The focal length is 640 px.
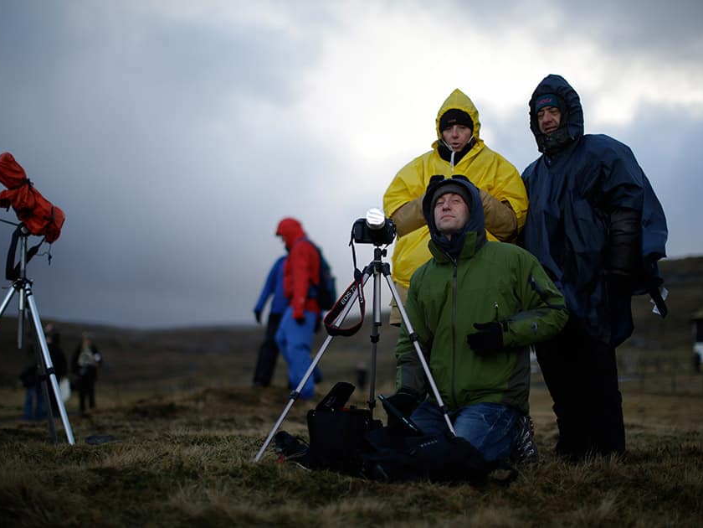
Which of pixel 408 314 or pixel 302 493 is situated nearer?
pixel 302 493

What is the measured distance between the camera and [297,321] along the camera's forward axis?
11393mm

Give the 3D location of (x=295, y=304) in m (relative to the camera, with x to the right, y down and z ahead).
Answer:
(-0.99, 0.72, 11.37)

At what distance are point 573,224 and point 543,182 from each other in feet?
1.47

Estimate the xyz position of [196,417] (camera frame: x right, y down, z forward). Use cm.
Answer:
(-235, 233, 972)

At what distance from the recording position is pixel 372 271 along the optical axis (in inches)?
176

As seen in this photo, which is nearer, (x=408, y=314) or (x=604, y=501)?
(x=604, y=501)

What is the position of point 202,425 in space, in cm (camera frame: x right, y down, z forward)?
(-195, 211, 842)

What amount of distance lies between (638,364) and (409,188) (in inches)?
1455

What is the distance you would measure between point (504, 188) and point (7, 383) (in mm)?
36412

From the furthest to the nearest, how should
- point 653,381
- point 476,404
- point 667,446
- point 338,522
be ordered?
1. point 653,381
2. point 667,446
3. point 476,404
4. point 338,522

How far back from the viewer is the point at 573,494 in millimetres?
3584

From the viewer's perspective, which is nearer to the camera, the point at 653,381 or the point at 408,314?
the point at 408,314

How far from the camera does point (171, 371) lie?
182ft

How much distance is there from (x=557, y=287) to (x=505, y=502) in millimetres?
1935

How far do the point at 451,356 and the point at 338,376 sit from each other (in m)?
39.5

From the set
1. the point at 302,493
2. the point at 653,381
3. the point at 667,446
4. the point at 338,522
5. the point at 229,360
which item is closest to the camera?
the point at 338,522

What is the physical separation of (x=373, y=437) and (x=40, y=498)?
1852mm

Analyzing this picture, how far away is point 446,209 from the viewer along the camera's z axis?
441cm

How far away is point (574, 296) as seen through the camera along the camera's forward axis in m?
4.77

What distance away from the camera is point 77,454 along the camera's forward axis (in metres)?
4.44

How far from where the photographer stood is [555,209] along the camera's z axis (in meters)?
4.90

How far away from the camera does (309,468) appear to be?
3968 millimetres
